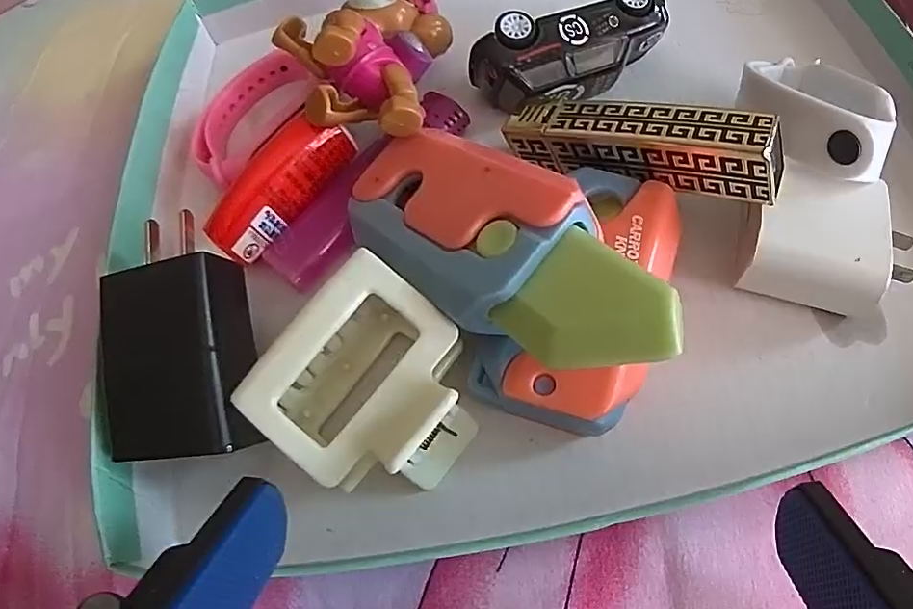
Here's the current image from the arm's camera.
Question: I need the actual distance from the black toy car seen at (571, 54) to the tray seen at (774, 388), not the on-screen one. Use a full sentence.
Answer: The real-world distance between the black toy car seen at (571, 54) and the tray seen at (774, 388) is approximately 11.8 centimeters.

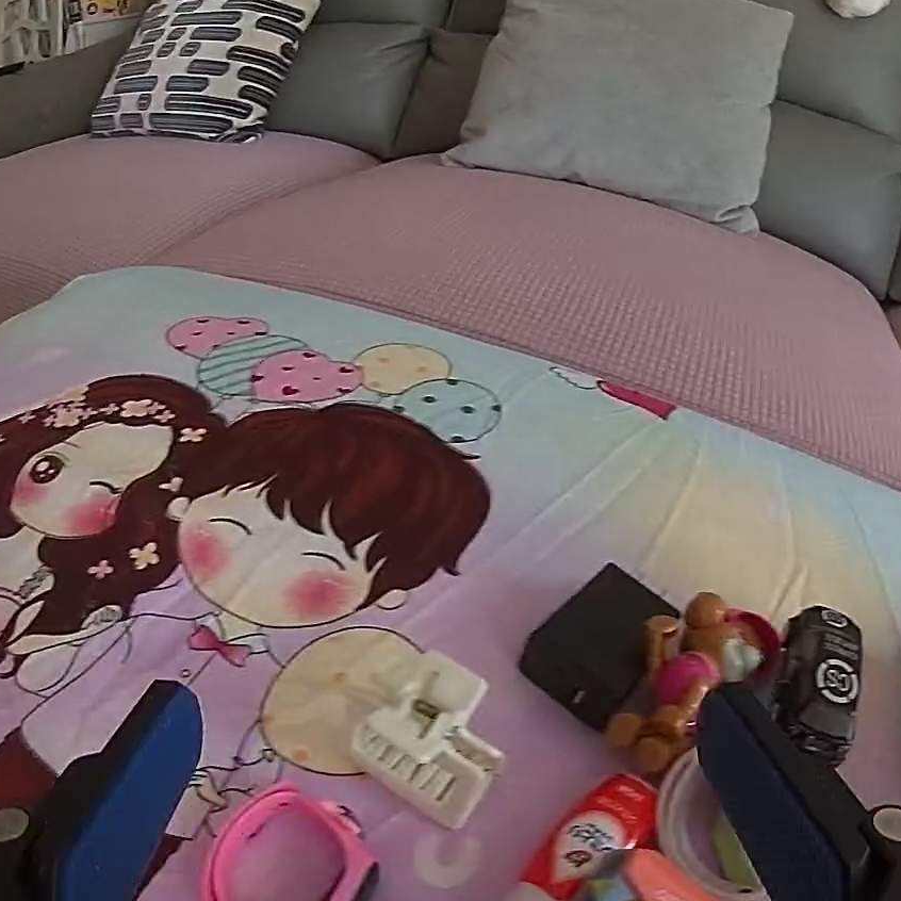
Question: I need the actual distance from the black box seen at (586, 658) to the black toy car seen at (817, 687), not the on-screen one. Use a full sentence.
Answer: The real-world distance between the black box seen at (586, 658) and the black toy car seen at (817, 687) is approximately 8.4 centimeters.

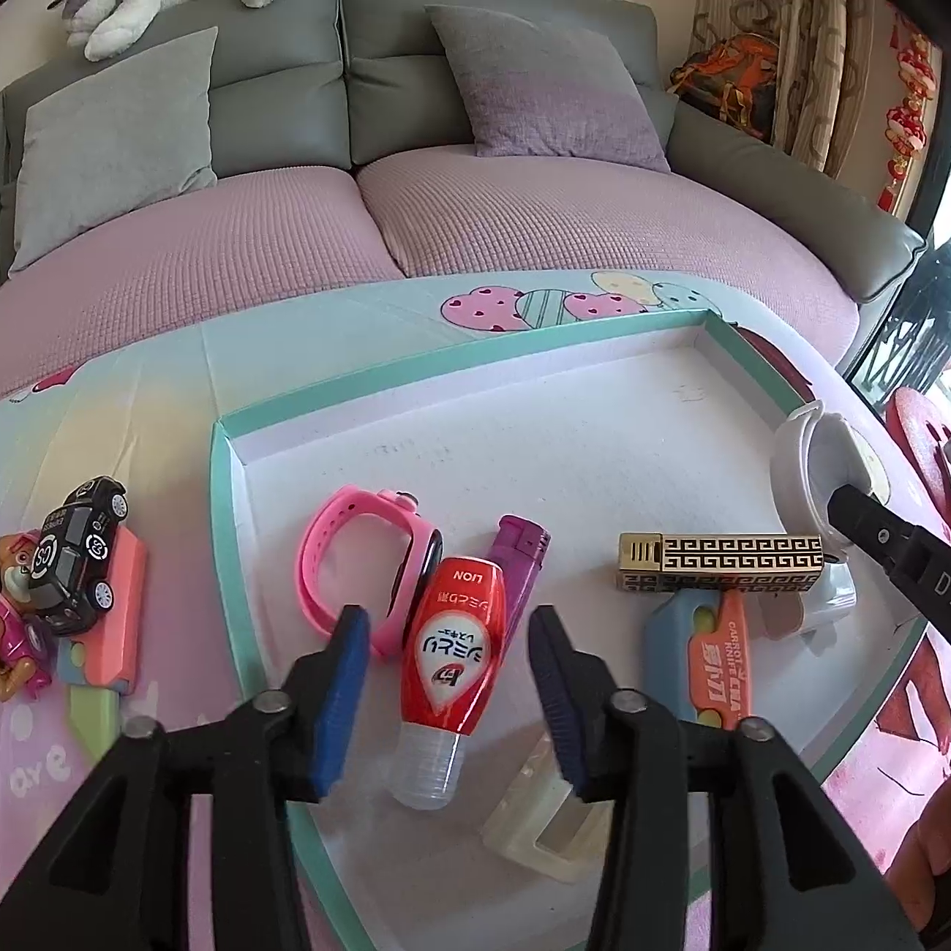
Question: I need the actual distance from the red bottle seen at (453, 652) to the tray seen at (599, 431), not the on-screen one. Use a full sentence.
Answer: The real-world distance between the red bottle seen at (453, 652) and the tray seen at (599, 431) is approximately 13.5 centimeters.

